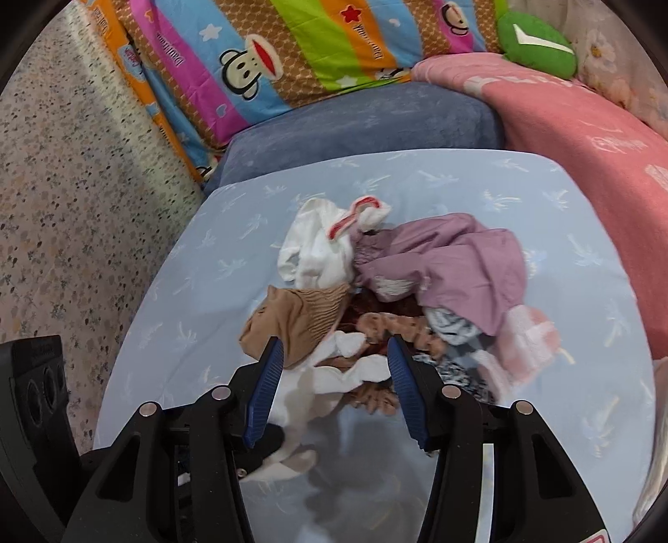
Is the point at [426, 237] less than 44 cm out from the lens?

Yes.

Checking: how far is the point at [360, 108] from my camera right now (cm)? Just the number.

58.9

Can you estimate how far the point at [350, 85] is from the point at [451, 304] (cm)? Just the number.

85.9

